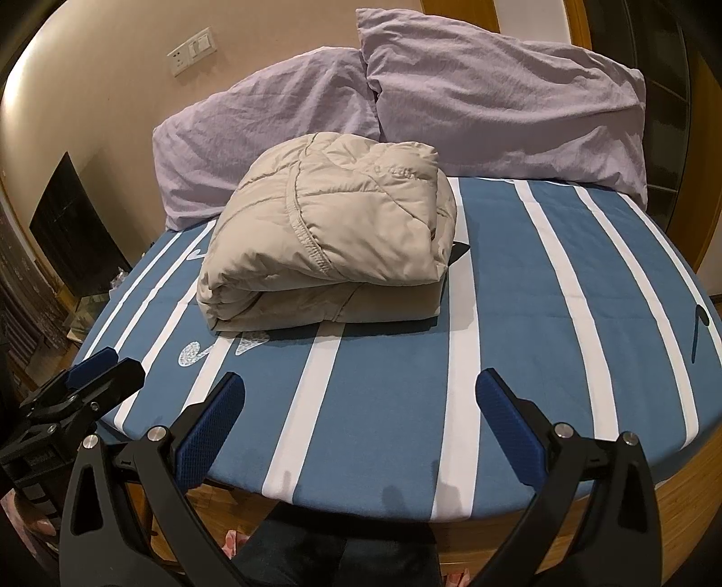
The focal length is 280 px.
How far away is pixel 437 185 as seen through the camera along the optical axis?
0.276 metres

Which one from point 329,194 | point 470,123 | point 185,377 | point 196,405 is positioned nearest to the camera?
point 196,405

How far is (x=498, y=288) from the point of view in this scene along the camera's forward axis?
26.4 cm

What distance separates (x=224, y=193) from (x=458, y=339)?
0.574 meters

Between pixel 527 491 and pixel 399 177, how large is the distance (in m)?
0.284

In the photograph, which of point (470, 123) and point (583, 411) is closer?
point (583, 411)

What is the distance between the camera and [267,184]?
11.09 inches

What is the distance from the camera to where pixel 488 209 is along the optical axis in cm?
37.2

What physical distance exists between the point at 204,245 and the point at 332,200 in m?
0.402

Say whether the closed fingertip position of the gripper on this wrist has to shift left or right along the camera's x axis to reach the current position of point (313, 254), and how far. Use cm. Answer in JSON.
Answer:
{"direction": "left", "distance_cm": 3.9}

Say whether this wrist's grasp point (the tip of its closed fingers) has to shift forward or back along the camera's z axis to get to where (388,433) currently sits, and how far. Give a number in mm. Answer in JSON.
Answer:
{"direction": "forward", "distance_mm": 61}

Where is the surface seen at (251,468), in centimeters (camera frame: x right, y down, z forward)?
(-9.1, 14.6, 18.7)

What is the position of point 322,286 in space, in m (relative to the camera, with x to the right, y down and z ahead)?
(-0.034, -0.006, 0.255)

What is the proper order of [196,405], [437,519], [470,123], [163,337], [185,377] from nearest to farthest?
[196,405] < [437,519] < [185,377] < [163,337] < [470,123]

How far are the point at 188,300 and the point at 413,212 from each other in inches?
14.25

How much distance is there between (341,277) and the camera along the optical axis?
0.754 feet

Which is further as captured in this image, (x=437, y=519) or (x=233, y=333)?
(x=233, y=333)

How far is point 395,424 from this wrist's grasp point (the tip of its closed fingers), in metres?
0.095

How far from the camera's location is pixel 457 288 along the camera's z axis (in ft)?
0.910

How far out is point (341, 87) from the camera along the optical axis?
0.437 m

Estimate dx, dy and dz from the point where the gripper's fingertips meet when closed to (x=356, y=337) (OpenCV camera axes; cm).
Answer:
(-0.4, 0.6, 13.4)

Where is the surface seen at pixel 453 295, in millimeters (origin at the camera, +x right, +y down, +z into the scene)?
(96, 2, 272)

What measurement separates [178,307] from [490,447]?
44.6 cm

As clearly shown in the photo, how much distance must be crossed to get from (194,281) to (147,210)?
2.590 ft

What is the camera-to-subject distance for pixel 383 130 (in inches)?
18.38

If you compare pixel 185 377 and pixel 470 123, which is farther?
pixel 470 123

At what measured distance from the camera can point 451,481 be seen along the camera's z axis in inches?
5.99
